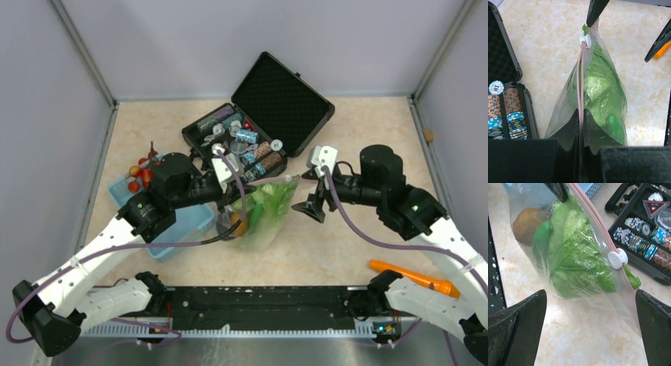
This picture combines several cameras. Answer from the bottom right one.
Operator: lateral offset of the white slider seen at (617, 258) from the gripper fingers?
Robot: Right: 2.2 cm.
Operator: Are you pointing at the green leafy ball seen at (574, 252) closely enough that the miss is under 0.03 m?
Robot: Yes.
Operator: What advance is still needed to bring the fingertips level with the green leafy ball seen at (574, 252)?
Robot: 3.9 cm.
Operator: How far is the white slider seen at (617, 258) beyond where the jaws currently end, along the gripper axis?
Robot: 1.9 cm.
